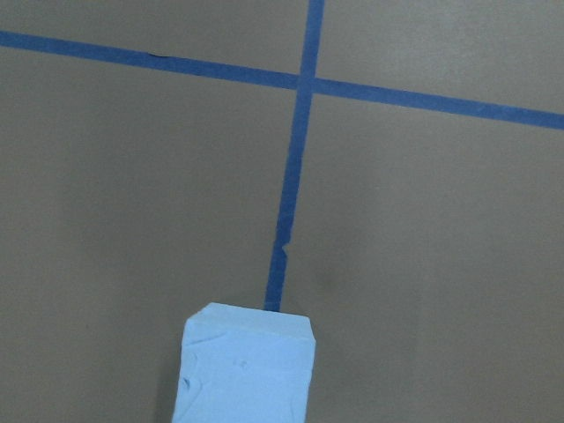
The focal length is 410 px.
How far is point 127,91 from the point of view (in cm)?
25.5

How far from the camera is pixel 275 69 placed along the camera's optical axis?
0.255 m

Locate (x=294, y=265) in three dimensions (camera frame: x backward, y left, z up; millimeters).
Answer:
(-246, -8, -34)

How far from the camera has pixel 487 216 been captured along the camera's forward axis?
0.247m

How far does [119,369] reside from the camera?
24.1cm

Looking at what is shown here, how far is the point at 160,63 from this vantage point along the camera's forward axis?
256 millimetres

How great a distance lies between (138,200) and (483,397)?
23.6 centimetres

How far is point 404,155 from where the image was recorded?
0.251m

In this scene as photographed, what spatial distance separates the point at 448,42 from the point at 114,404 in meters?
0.301

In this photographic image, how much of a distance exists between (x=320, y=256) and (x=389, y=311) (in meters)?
0.053

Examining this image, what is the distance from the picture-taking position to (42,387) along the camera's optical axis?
0.240 metres

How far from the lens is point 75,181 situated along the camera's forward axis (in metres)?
0.250

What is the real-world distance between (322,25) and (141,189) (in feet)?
0.503

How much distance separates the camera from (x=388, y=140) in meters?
0.251

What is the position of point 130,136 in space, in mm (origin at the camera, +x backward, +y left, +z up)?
(-253, 94, 46)

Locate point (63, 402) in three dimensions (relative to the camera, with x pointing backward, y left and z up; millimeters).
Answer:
(-240, 130, -114)

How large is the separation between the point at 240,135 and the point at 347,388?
0.541 feet

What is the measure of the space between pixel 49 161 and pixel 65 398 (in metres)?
0.143
